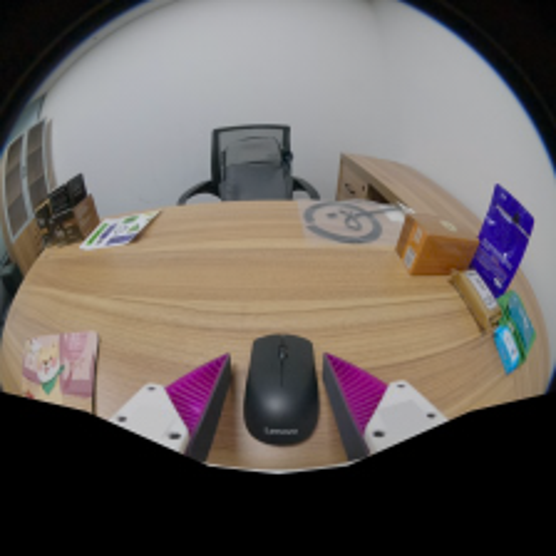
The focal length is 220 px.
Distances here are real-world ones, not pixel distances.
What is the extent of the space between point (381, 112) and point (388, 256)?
145.2cm

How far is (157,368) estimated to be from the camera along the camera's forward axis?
0.18 metres

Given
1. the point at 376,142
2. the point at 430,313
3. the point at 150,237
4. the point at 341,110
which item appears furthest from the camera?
the point at 376,142

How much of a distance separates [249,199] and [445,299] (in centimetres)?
86.0

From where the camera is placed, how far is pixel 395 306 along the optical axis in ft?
0.81

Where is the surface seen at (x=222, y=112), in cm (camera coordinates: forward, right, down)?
(110.3, -37.6, -109.9)

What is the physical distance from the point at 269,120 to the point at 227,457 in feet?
5.18

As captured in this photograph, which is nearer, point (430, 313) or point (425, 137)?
point (430, 313)

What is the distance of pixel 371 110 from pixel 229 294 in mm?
1593

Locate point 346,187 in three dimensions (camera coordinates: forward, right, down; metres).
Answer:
(1.033, 0.356, -0.470)

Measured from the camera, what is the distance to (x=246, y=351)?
204mm

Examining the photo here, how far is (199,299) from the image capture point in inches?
9.92

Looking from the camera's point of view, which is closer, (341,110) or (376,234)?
(376,234)

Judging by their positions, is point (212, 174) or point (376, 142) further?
point (376, 142)

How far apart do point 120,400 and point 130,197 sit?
6.197 ft

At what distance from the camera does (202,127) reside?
1.17 m

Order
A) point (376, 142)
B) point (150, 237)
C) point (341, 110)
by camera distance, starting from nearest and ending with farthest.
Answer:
point (150, 237) → point (341, 110) → point (376, 142)

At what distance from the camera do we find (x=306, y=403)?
0.467 feet

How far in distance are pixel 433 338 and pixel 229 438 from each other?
9.74 inches

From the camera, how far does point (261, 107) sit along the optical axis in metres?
1.10

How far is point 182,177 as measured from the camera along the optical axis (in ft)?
4.61

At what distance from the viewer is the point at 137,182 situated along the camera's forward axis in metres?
1.37

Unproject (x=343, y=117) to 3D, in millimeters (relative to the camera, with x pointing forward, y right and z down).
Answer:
(1128, 445, -1083)
